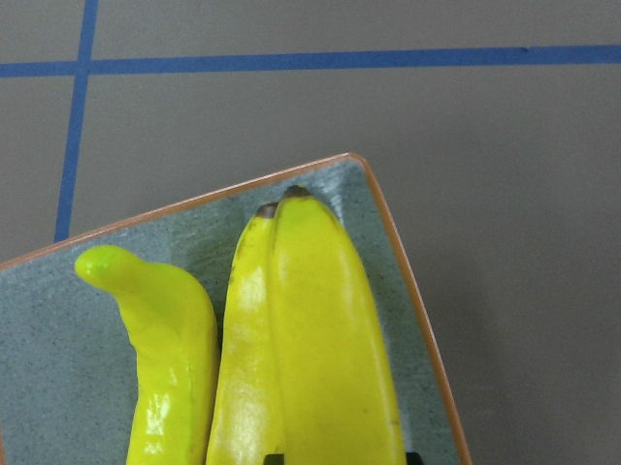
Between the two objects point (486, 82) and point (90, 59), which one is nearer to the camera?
point (486, 82)

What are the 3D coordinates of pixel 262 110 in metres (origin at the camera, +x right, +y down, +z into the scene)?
(-0.029, -0.074, 0.268)

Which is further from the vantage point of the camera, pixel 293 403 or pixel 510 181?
pixel 510 181

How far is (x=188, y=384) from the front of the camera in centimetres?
18.6

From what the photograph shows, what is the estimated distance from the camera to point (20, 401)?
0.718 feet

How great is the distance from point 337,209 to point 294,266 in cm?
5.6

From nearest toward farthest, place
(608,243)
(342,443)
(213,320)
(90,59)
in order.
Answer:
1. (342,443)
2. (213,320)
3. (608,243)
4. (90,59)

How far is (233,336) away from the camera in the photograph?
0.524 ft

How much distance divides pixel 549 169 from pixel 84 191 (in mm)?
274

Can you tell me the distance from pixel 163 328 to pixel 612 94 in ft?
0.806

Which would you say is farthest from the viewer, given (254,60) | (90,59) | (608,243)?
(90,59)

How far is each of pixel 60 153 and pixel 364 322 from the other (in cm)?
25.3

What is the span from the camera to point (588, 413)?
220 millimetres

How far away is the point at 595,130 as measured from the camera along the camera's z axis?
0.230 metres

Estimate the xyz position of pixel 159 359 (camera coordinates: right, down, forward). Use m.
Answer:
(-0.063, 0.052, 0.187)

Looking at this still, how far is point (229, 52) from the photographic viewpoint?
276 mm

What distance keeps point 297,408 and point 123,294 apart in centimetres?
8.0

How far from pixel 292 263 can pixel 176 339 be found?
0.072 m

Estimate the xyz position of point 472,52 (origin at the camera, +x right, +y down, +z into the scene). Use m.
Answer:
(0.088, -0.100, 0.246)

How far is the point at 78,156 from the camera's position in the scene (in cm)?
29.2

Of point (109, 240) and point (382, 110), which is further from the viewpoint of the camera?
point (382, 110)

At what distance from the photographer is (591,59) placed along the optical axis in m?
0.234

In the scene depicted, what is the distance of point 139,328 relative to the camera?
7.10 inches
